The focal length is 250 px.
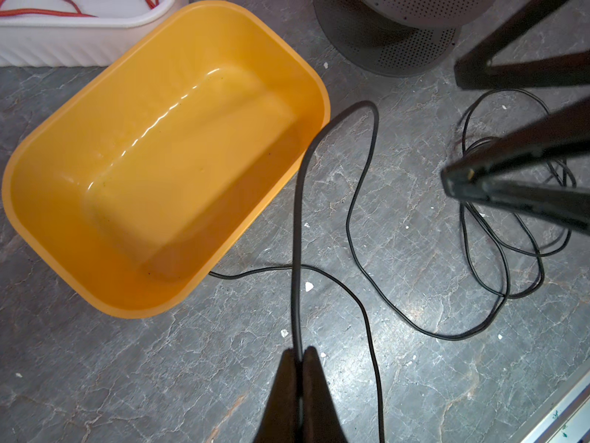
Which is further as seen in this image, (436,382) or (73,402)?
(436,382)

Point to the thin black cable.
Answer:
(296, 229)

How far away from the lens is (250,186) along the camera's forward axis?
26.1 centimetres

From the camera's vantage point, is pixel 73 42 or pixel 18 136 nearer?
pixel 73 42

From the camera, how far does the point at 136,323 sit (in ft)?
0.777

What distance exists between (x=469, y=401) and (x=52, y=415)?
394mm

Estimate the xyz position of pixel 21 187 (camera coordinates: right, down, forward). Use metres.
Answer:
(-0.205, -0.024, 0.189)

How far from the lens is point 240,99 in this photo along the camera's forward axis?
274mm

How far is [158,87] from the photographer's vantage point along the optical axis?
0.242 metres

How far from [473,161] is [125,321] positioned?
289 mm

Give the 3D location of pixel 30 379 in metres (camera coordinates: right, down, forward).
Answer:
(-0.233, 0.130, 0.223)

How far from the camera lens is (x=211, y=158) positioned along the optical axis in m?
0.262

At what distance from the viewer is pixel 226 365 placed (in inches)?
9.40

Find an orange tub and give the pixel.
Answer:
[139, 303]

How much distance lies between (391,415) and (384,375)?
0.035 m

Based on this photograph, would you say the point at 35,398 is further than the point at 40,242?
Yes

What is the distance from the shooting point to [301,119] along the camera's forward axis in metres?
0.269

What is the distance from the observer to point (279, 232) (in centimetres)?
26.2

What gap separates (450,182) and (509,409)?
299 millimetres
